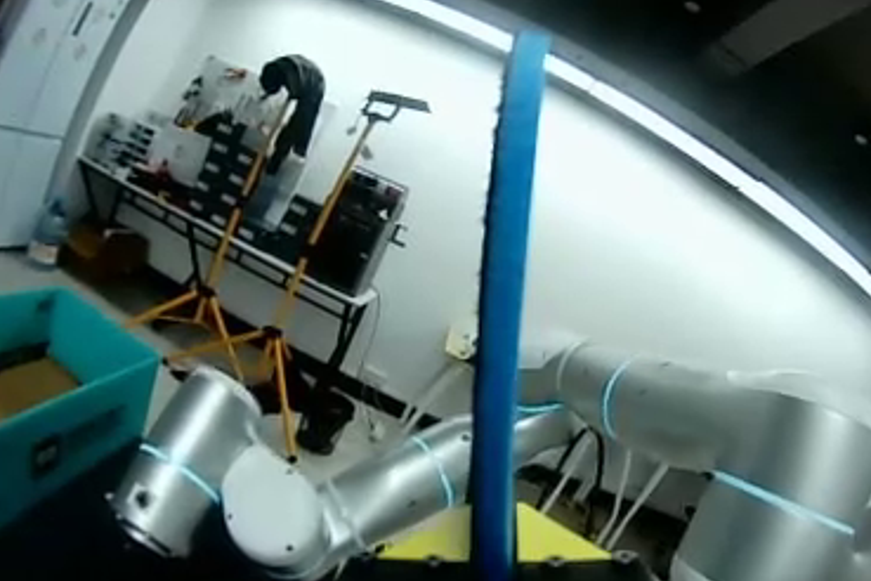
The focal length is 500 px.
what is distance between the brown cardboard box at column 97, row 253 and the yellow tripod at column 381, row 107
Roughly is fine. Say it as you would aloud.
two hundred twenty-six centimetres
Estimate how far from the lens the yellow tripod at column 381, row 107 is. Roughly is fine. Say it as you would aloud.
two hundred thirty-five centimetres
